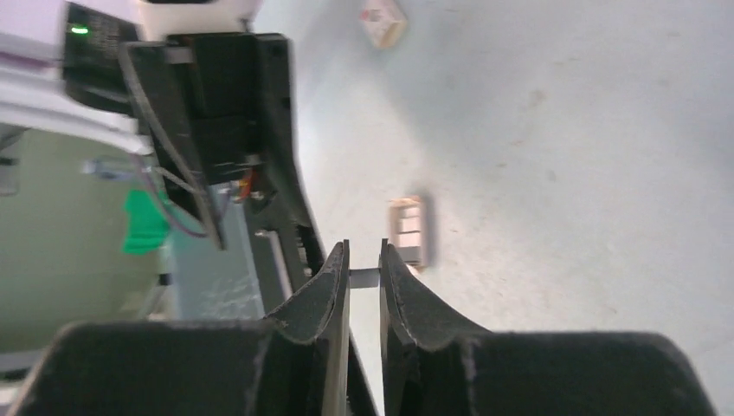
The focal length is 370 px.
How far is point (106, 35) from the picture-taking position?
262mm

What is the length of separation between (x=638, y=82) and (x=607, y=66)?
0.071 ft

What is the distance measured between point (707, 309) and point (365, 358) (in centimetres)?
26.3

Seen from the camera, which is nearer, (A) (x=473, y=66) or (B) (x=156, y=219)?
(A) (x=473, y=66)

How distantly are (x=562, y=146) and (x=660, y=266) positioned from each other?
89mm

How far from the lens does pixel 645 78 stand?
211 mm

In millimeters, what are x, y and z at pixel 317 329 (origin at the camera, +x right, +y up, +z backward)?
(-10, -23, -69)

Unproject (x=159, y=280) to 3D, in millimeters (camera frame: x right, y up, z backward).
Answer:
(-479, -164, -844)

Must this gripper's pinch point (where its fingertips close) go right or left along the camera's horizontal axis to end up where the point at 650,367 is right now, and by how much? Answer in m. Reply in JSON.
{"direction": "right", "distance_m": 0.025}

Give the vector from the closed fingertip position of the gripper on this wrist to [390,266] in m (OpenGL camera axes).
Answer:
(0.008, -0.001, 0.035)

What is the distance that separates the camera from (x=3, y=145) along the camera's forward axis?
0.715m

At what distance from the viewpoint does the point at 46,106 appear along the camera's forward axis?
1.163 feet

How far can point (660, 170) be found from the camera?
0.202 meters

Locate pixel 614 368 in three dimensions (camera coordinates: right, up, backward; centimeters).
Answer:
(2.1, -1.4, -3.1)

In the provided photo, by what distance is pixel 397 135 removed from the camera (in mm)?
354

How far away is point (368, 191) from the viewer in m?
0.378

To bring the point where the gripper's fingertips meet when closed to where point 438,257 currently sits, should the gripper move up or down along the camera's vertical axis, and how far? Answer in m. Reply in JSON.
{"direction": "down", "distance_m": 0.024}

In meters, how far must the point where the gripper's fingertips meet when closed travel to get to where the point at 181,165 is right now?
0.137

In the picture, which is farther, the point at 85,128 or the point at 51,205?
the point at 51,205

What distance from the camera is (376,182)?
370 millimetres

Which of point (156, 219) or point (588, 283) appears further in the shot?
point (156, 219)

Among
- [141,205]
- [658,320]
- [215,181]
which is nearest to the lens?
[658,320]

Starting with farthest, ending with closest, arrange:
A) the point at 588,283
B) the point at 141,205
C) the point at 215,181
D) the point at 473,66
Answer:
the point at 141,205, the point at 473,66, the point at 215,181, the point at 588,283

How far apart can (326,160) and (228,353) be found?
413 millimetres

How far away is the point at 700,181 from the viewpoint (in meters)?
0.189

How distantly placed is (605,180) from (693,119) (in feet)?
0.165

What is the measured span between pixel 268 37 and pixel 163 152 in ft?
0.324
